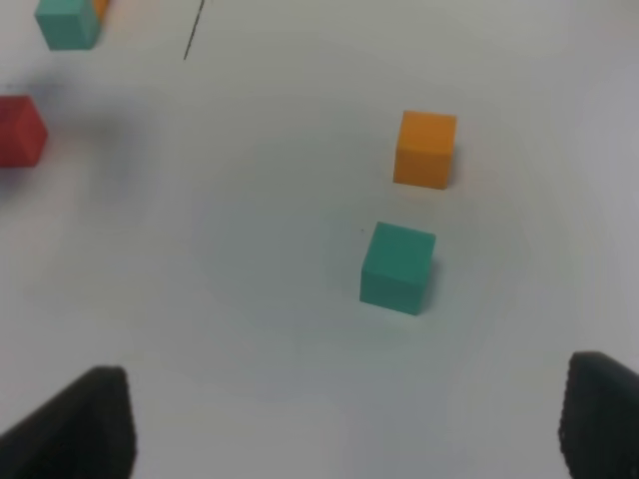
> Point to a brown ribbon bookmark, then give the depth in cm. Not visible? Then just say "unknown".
unknown
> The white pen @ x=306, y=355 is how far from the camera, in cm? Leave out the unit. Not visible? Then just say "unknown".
unknown
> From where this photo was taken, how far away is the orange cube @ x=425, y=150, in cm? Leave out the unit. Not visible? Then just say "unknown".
43.7
